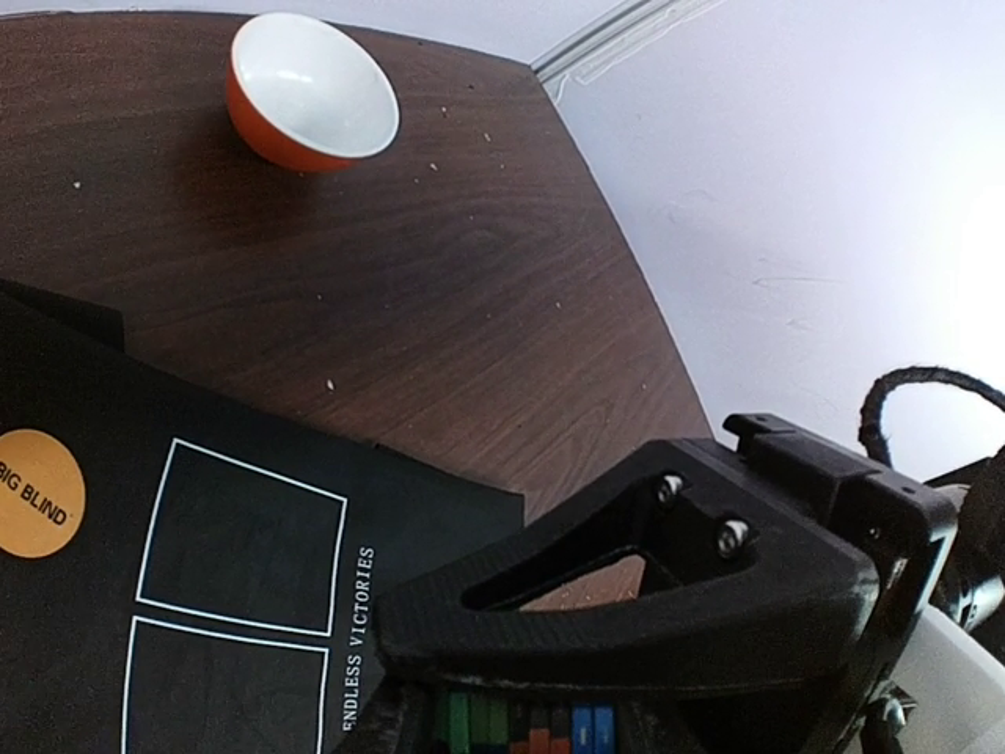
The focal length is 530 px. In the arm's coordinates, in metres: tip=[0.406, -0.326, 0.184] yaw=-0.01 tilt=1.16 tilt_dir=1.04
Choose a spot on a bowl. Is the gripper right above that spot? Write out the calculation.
Bowl: at (311, 102)
Going straight down, the gripper lands at: (522, 661)
Offset right in the picture ≈ -0.047 m
Offset up in the picture ≈ 0.305 m
Picture right, in the arm's axes = (cos(yaw), sin(yaw)) = (cos(-0.01), sin(-0.01)) = (1.000, -0.010)
Picture up, in the arm's axes = (-sin(yaw), cos(yaw)) = (0.010, 1.000)
Move = offset right × picture right + offset up × picture up = -0.047 × (1.000, -0.010) + 0.305 × (0.010, 1.000) = (-0.044, 0.305) m
New position = tip + move = (0.406, -0.326) + (-0.044, 0.305) = (0.362, -0.021) m
Distance to move = √((-0.044)² + 0.305²) = 0.308 m
Lined up (within 0.02 m)? 0.308 ≥ 0.02, so no
